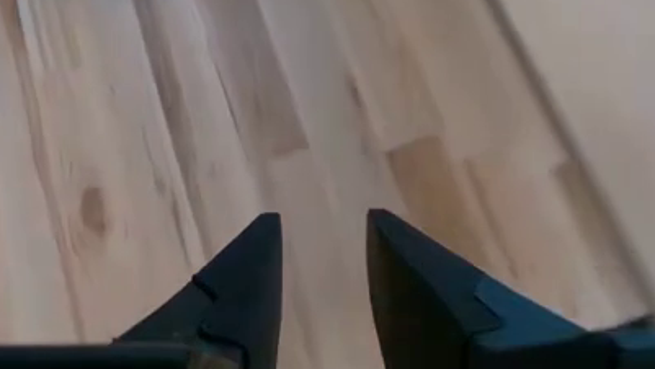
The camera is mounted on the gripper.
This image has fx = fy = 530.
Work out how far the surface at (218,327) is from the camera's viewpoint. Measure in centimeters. Around 6.1 centimeters.
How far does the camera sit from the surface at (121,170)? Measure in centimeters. Around 35.4 centimeters.
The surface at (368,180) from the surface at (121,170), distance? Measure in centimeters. Around 16.8 centimeters.
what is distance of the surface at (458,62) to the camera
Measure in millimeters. Around 360 millimeters.
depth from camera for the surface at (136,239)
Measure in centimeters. Around 34.6 centimeters.
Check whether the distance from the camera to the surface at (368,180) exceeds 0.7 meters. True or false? False.
